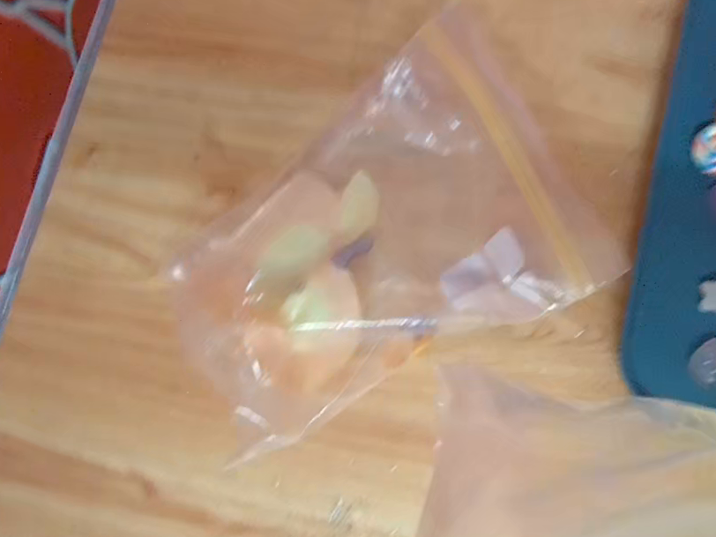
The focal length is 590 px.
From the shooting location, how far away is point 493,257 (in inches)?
12.76

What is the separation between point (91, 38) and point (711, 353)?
0.448 meters

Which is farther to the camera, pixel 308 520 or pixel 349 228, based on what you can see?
pixel 349 228

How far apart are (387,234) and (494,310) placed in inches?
2.90

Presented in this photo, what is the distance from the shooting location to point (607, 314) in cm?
30.2

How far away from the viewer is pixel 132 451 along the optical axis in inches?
13.92

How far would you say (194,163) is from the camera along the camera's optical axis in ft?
1.285

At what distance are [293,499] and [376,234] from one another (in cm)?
14.3

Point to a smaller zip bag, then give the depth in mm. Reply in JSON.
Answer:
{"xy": [381, 231], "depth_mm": 345}

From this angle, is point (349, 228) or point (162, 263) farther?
point (162, 263)

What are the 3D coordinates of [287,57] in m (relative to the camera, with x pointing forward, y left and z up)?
(0.395, 0.038, 0.121)

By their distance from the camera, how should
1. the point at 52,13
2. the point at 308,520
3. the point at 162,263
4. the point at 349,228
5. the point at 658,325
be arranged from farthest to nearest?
the point at 52,13 > the point at 162,263 > the point at 349,228 > the point at 308,520 > the point at 658,325

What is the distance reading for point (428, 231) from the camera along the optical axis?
1.110 feet

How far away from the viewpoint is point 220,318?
1.183 ft

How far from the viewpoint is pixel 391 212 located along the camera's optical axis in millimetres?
346

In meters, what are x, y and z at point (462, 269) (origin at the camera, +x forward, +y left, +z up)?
(0.329, -0.061, -0.001)

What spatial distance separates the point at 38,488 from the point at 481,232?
27.8cm

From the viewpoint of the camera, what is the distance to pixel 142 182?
0.397 m
